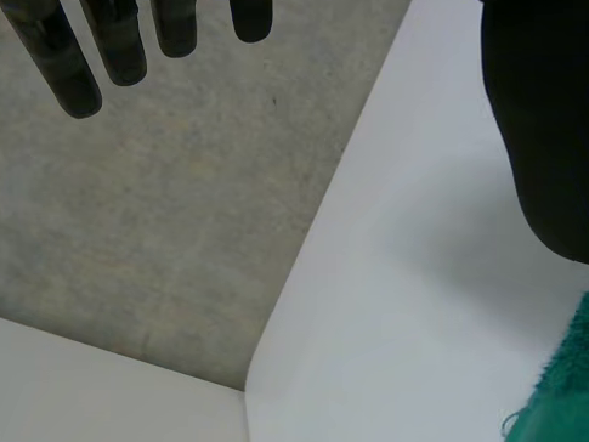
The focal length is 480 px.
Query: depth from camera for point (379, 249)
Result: About 38.2 centimetres.
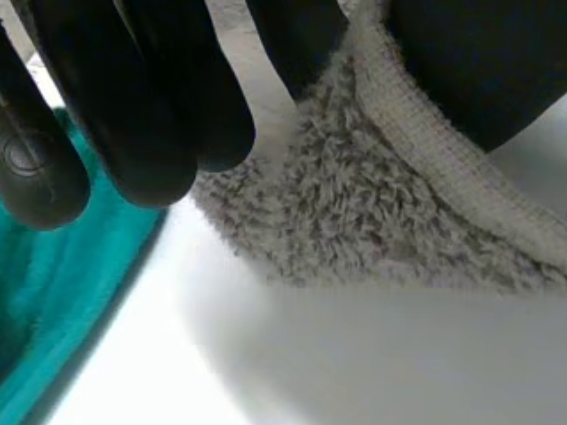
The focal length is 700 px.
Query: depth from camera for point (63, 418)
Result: About 22.2 centimetres.
